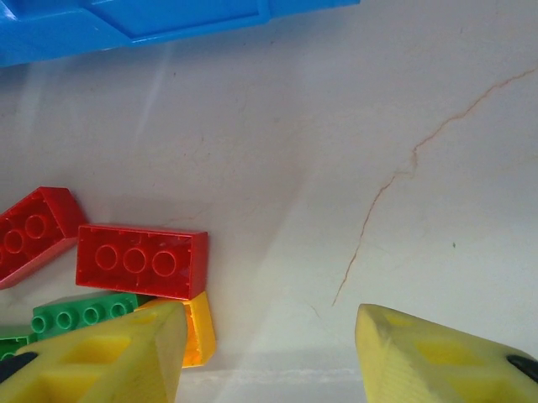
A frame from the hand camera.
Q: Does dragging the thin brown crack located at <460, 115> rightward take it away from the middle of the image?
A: yes
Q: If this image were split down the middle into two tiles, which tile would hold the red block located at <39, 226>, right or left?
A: left
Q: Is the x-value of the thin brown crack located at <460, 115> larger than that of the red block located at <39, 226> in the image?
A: yes
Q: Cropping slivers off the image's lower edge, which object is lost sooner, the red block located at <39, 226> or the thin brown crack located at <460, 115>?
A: the red block
